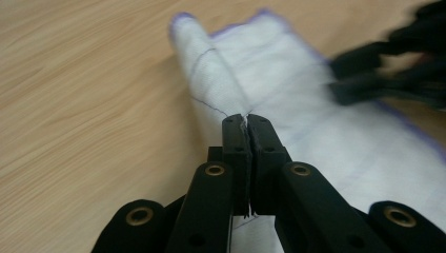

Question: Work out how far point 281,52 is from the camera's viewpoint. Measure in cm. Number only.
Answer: 22.2

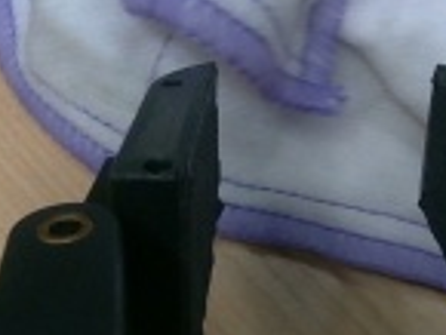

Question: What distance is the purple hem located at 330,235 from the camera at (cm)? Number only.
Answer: 12.8

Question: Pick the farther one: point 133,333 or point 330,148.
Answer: point 330,148

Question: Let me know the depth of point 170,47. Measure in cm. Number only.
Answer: 13.5

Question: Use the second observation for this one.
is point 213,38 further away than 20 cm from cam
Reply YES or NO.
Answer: NO

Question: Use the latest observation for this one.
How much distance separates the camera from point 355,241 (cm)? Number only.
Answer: 12.8

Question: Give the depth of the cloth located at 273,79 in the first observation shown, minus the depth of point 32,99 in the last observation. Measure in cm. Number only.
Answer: 6.4

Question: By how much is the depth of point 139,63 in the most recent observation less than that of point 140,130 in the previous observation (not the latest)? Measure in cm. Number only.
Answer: 3.9

